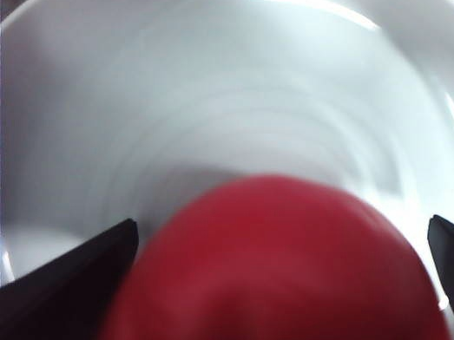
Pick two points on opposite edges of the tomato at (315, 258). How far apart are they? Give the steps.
Physical span ≈ 7.6 cm
Edge pixels: (137, 258), (419, 258)
Span in pixels = 419 − 137 = 282 px
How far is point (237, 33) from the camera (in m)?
0.117
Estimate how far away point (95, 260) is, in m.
0.098
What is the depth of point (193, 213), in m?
0.109
